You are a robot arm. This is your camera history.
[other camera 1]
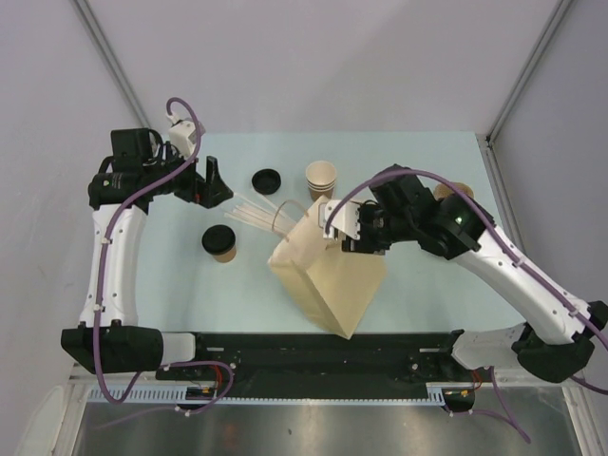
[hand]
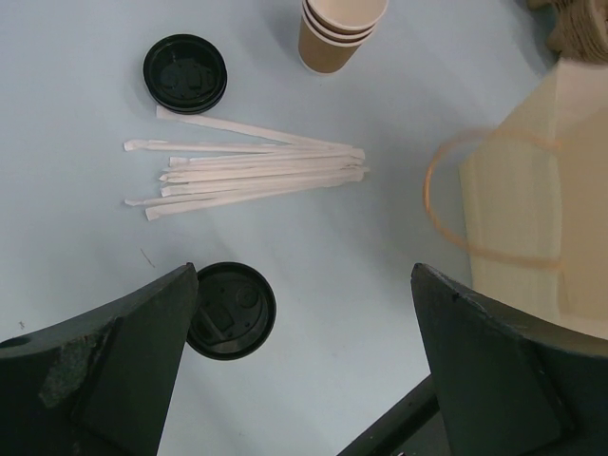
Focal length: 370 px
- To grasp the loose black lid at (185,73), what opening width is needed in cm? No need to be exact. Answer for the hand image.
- The real-world width of the loose black lid at (185,73) is close to 9 centimetres.
